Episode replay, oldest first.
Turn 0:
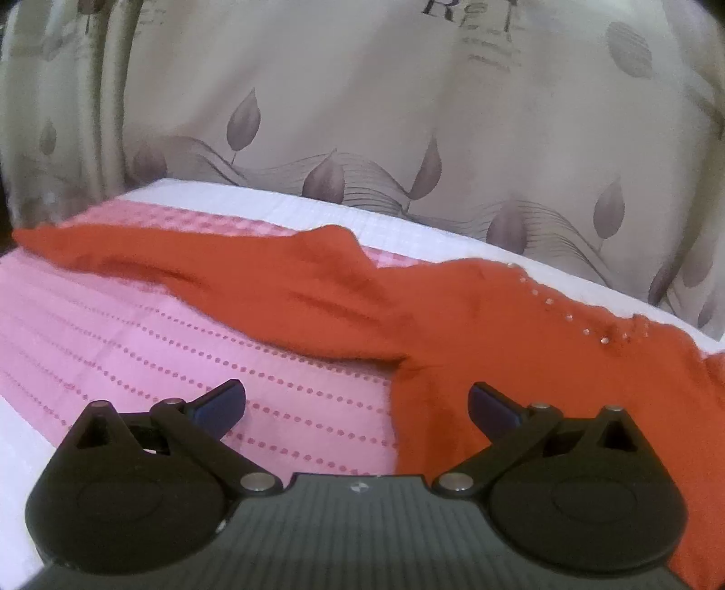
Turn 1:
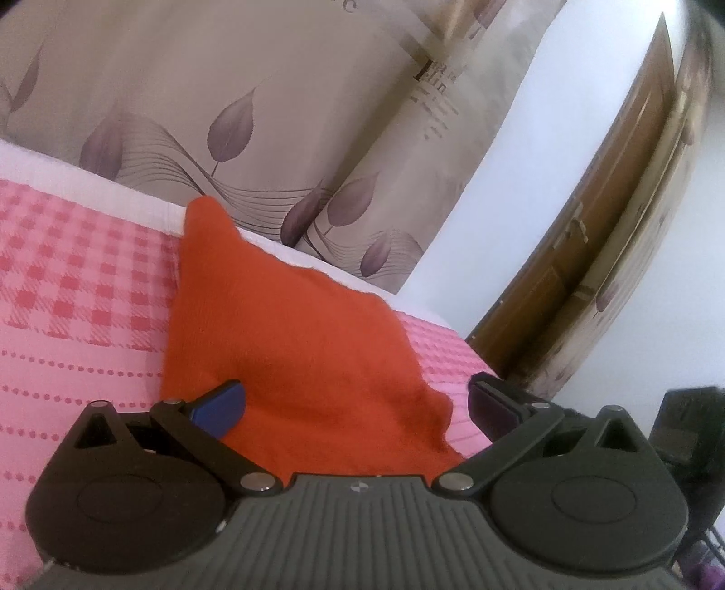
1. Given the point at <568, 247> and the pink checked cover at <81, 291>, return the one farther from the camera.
Looking at the point at <568, 247> and the pink checked cover at <81, 291>, the one further back is the point at <568, 247>.
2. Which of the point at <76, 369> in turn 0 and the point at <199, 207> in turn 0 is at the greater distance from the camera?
Of the point at <76, 369> in turn 0 and the point at <199, 207> in turn 0, the more distant from the viewpoint is the point at <199, 207> in turn 0.
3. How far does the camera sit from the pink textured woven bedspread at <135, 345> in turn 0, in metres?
In camera coordinates, the pink textured woven bedspread at <135, 345> in turn 0 has a depth of 0.169 m.
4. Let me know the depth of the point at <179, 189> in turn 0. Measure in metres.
Measured from the camera, the point at <179, 189> in turn 0 is 0.399 m away.
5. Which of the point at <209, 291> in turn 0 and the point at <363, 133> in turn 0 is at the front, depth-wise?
Of the point at <209, 291> in turn 0 and the point at <363, 133> in turn 0, the one in front from the camera's view is the point at <209, 291> in turn 0.
